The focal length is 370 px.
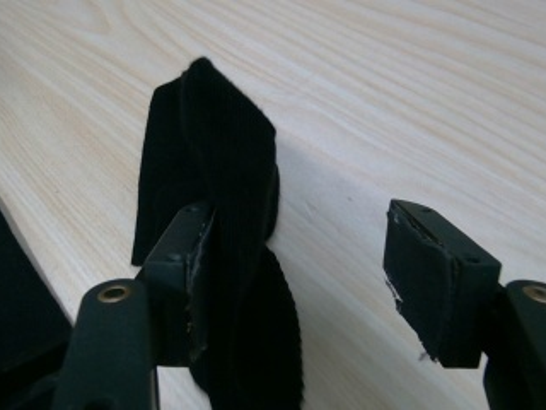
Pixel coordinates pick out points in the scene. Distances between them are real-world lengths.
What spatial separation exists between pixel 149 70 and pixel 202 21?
0.147ft

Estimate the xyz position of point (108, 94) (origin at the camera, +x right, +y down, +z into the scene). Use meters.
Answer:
(-0.093, -0.062, 0.207)

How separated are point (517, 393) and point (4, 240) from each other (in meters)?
0.206

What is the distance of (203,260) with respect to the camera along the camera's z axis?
80 mm

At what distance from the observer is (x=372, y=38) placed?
199mm

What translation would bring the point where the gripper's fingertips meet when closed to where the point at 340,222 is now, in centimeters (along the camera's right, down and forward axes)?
(2.1, 0.1, 4.8)

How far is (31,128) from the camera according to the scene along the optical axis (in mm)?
205

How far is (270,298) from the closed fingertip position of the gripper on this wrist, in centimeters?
4.6

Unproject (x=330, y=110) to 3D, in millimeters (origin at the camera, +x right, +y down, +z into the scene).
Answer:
(28, -47, 184)

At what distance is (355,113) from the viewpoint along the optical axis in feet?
0.596

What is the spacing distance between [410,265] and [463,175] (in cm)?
9.5

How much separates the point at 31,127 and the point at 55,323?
0.114 m

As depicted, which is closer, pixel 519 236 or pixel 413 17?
pixel 519 236

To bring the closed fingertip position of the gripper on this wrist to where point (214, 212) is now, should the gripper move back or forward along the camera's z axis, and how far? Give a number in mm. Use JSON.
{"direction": "back", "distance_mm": 17}

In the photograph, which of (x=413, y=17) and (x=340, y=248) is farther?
(x=413, y=17)

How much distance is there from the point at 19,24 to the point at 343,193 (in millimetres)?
243

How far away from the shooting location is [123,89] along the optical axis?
0.207 m

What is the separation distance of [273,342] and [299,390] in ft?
0.063

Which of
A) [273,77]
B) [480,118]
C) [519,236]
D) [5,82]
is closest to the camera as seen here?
[519,236]

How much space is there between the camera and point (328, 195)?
0.166 m

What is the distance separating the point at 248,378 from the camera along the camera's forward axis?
117mm

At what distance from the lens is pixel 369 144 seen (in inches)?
6.84

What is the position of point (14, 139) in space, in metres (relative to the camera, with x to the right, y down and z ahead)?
(-0.144, -0.037, 0.204)

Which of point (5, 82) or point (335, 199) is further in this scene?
point (5, 82)

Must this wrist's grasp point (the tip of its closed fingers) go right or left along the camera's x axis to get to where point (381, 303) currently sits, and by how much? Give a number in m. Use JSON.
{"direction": "right", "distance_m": 0.034}

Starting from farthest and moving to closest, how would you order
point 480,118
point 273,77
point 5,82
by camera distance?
point 5,82, point 273,77, point 480,118

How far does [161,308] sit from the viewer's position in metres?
0.071
